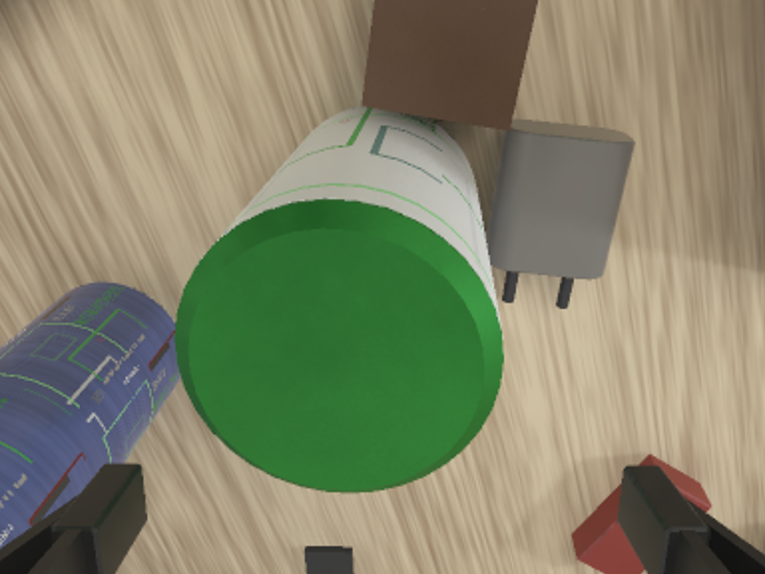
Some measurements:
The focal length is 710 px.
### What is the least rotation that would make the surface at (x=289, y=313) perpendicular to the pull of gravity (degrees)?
0 degrees

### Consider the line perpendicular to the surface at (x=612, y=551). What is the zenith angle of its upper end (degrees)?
0 degrees

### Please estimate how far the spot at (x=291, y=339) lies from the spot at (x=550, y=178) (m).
0.116 metres

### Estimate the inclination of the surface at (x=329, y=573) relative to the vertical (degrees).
90 degrees

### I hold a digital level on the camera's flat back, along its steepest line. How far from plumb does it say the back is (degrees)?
67 degrees

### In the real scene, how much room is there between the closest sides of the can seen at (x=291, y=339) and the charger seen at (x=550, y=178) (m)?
0.004 metres

